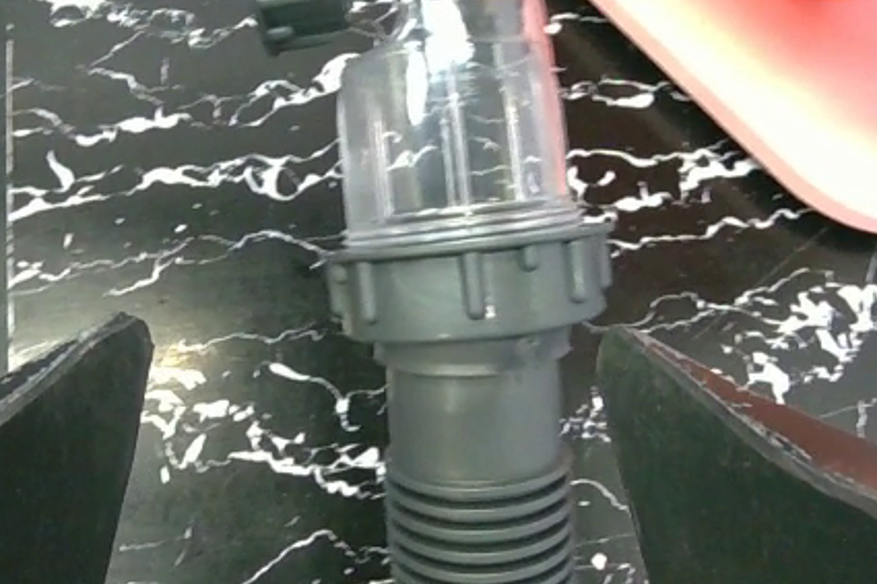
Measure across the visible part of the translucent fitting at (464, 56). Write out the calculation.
Physical size ≈ 4.6 cm
Edges: (344, 78), (547, 42)
Size in the image = √((547 − 344)² + (78 − 42)²) = 206 px
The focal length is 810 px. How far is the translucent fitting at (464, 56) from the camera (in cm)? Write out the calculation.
Distance from the camera = focal length × physical size ÷ size in the image = 810 × 4.6 ÷ 206 = 18.1 cm
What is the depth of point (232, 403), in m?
0.376
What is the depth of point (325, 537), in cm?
35.9
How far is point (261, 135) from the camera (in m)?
0.440
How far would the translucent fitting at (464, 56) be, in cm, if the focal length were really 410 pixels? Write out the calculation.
Distance from the camera = focal length × physical size ÷ size in the image = 410 × 4.6 ÷ 206 = 9.2 cm
